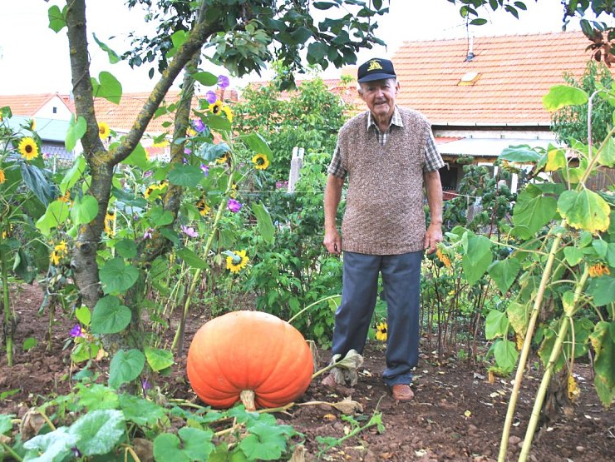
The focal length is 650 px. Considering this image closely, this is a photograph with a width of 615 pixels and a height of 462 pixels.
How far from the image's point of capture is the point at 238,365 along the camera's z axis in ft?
8.68

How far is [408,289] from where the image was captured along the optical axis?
10.3 ft

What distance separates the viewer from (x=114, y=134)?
2.47m

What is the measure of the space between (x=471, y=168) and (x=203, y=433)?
95.2 inches

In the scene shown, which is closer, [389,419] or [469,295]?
[389,419]

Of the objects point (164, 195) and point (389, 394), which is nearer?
point (164, 195)

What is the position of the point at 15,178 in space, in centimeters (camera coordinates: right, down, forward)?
(-123, -22, 276)

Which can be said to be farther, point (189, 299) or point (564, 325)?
point (189, 299)

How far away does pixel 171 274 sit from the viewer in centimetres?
341

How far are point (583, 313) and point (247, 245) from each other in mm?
1945

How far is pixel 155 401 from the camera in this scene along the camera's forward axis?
215 centimetres

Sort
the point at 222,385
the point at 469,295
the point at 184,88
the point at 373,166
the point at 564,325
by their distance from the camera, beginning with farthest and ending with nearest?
the point at 469,295
the point at 373,166
the point at 222,385
the point at 184,88
the point at 564,325

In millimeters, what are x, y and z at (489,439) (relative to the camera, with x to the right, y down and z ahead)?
(693, 792, 2500)

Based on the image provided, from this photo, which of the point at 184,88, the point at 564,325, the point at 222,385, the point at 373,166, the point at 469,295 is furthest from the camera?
the point at 469,295

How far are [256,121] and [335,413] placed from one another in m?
10.5

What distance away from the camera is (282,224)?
4.23m

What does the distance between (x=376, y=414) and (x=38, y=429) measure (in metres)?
1.38

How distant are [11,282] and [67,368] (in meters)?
0.68

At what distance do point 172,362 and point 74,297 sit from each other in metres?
0.39

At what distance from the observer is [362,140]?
3.19m

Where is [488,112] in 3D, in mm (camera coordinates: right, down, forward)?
(3655, -2386, 13253)

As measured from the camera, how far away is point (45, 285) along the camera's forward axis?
85.8 inches

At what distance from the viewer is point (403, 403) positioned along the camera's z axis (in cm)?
295
